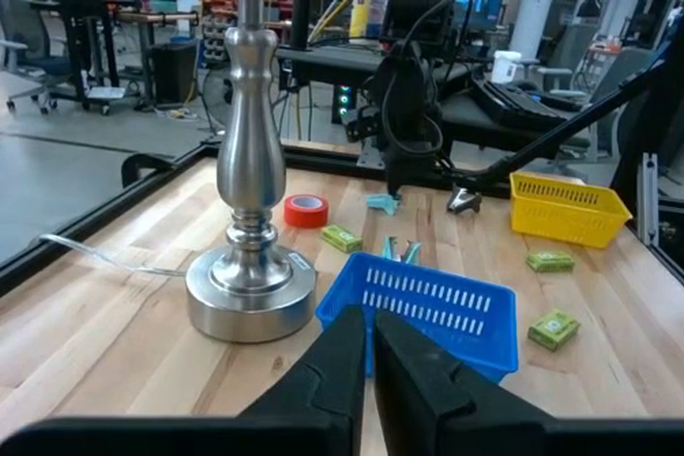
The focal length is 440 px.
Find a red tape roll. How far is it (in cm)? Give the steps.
Pixel: (304, 206)
Edge pixels: (285, 211), (327, 211)
Apparent span = 327 - 285 = 42 px
True span ≈ 5.8 cm
Depth = focal length × true span / apparent span = 440 × 5.8 / 42 = 60.8 cm
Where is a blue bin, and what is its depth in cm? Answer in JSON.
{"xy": [458, 308], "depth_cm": 41.8}
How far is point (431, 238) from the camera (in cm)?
60.9
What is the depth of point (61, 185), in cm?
244.8
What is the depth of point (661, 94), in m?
0.721
